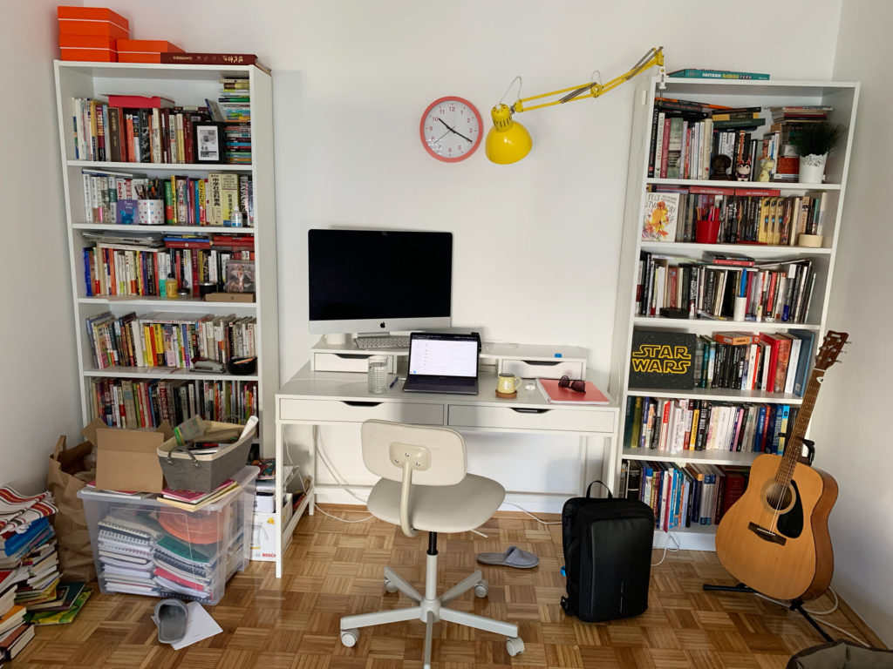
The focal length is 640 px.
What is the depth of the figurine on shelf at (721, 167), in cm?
263.1
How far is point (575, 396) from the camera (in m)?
2.518
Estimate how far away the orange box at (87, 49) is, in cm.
258.0
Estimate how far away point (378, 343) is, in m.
2.807
